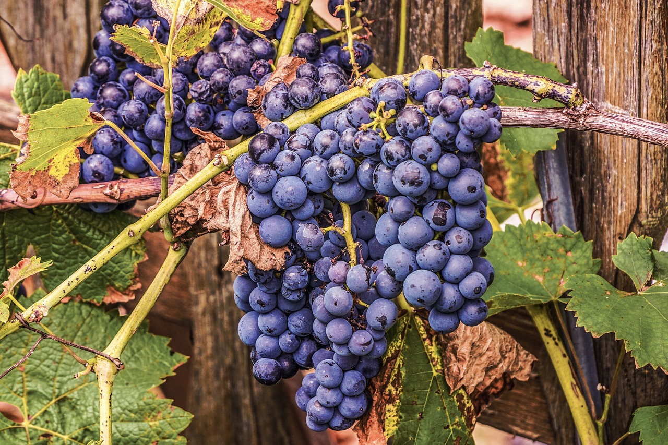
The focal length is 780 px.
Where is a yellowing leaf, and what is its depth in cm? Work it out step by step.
Pixel: (54, 147)
Edge pixels: (22, 197), (83, 99)
Span in the image = √((83 - 22)² + (197 - 99)²) = 115 px
Physical span ≈ 6.0 cm
Depth = focal length × physical span / span in the image = 780 × 6.0 / 115 = 40.7 cm
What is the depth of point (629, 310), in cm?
43.1
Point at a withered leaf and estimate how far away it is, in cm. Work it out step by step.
Pixel: (451, 372)
Edge pixels: (354, 427), (515, 341)
Span in the image = √((515 - 354)² + (427 - 341)²) = 183 px
Physical span ≈ 10.8 cm
Depth = focal length × physical span / span in the image = 780 × 10.8 / 183 = 46.0 cm
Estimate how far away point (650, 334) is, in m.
0.420
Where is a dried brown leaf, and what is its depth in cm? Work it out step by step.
Pixel: (221, 212)
Edge pixels: (186, 157), (263, 269)
Span in the image = √((263 - 186)² + (269 - 157)²) = 136 px
Physical span ≈ 6.7 cm
Depth = focal length × physical span / span in the image = 780 × 6.7 / 136 = 38.4 cm
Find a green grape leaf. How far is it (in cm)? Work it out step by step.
Pixel: (516, 96)
Edge pixels: (489, 28), (543, 149)
Span in the image = √((543 - 489)² + (149 - 28)²) = 133 px
Physical span ≈ 8.4 cm
Depth = focal length × physical span / span in the image = 780 × 8.4 / 133 = 49.3 cm
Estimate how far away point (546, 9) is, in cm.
48.9
